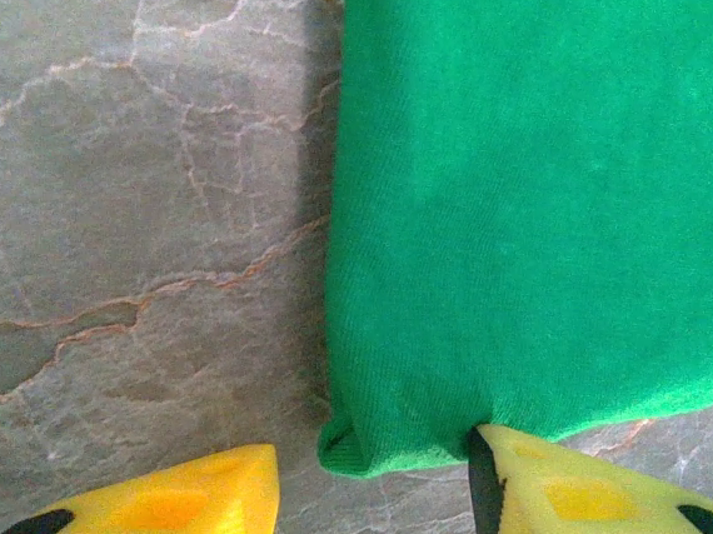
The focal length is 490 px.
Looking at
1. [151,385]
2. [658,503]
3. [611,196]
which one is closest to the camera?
[658,503]

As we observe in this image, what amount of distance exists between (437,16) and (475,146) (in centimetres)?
2.3

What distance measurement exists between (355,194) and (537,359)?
54mm

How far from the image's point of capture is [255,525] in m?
0.078

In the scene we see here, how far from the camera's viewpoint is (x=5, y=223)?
7.0 centimetres

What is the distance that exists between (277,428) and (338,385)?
1.5 cm

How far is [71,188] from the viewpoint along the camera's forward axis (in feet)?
0.236

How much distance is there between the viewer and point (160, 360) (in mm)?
82

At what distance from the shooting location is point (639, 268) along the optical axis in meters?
0.109

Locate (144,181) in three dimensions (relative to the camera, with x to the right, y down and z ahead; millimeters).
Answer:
(-32, -13, 75)

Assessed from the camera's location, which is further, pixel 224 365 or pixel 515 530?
pixel 224 365

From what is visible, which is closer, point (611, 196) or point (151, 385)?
point (151, 385)

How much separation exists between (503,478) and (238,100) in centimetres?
7.0

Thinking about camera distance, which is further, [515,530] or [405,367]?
[405,367]

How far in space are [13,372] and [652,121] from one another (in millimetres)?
127

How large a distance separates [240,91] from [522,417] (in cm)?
8.3

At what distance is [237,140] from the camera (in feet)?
0.258

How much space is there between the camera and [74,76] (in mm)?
69

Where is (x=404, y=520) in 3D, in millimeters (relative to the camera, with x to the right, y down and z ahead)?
(11, 57, 110)

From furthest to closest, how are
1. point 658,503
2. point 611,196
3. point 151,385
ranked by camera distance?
point 611,196 > point 151,385 > point 658,503

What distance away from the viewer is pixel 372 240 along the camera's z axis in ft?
0.286

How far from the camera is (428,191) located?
0.293ft

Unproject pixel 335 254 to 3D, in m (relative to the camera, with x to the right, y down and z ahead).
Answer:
(-0.004, -0.002, 0.087)
